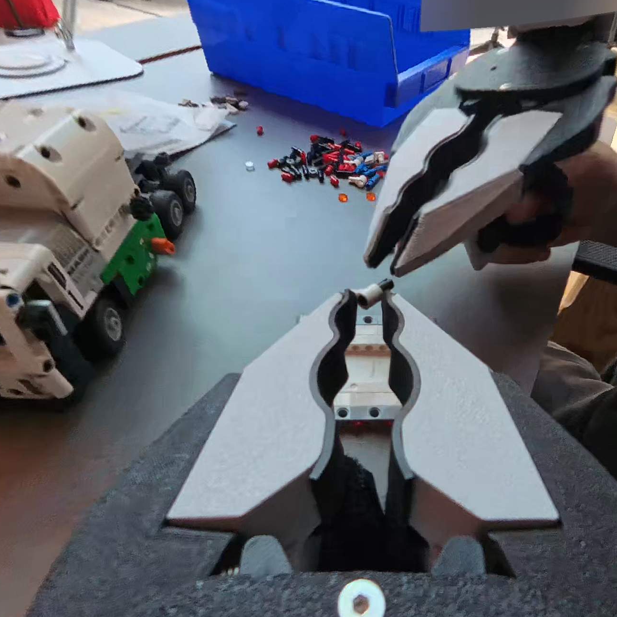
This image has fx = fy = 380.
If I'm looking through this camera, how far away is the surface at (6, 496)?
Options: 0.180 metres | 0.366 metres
0.180 metres
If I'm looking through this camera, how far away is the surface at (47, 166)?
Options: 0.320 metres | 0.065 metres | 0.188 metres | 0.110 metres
0.188 metres
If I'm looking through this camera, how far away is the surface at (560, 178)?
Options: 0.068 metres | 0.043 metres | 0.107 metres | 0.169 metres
0.169 metres
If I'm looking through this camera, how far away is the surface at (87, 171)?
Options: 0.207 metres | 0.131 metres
0.207 metres
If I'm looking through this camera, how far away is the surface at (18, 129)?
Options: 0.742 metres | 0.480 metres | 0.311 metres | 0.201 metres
0.201 metres
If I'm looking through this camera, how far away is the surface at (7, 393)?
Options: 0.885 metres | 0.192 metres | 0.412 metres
0.192 metres
